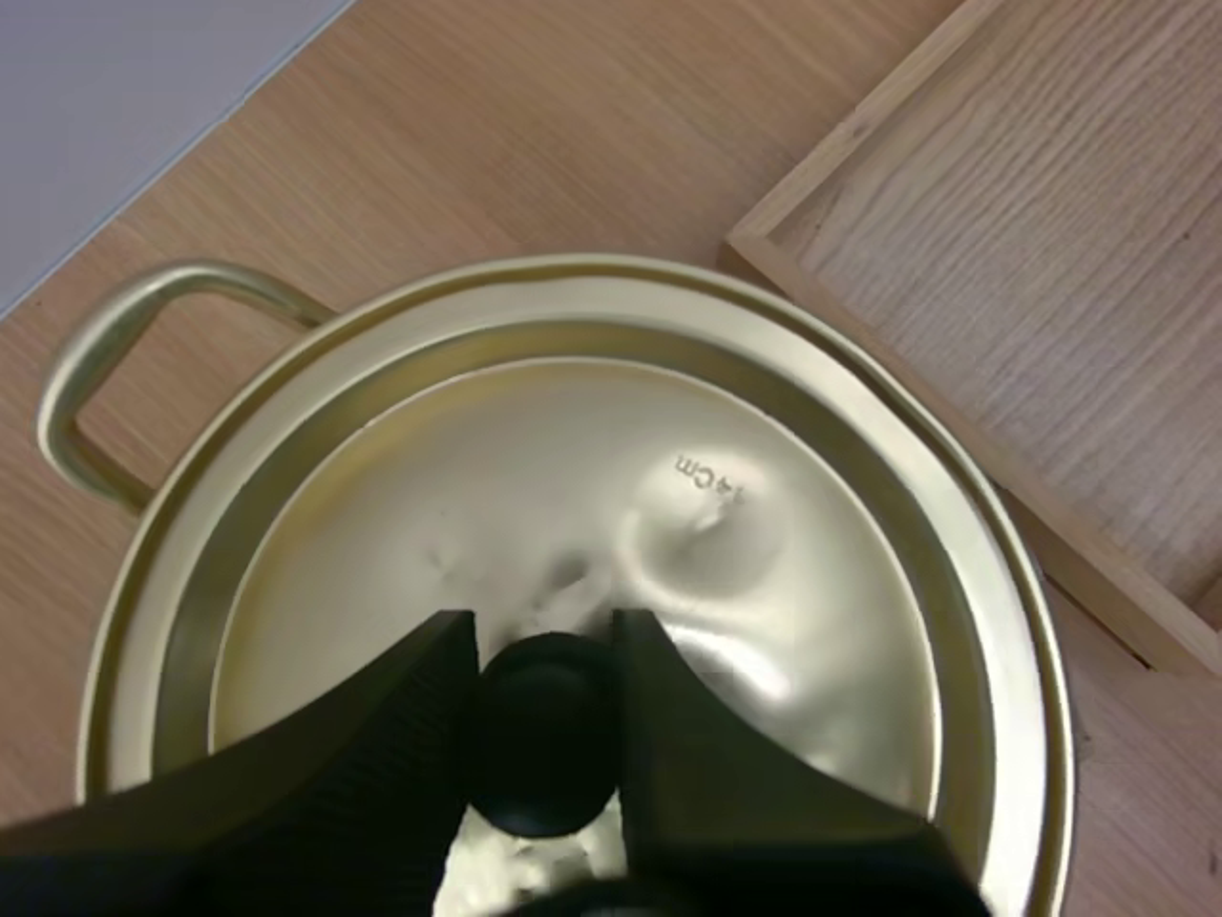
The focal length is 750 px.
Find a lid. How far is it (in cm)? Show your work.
Pixel: (541, 444)
Endpoints: (157, 498), (1045, 615)
Apparent size = √((1045 - 157)² + (615 - 498)²) = 896 px
Physical size ≈ 15.9 cm
Depth = focal length × physical size / apparent size = 750 × 15.9 / 896 = 13.3 cm
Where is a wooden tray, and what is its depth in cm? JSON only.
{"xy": [1003, 224], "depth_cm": 20.7}
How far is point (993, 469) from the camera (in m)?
0.18
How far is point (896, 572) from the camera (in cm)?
13.3
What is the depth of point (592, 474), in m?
0.14
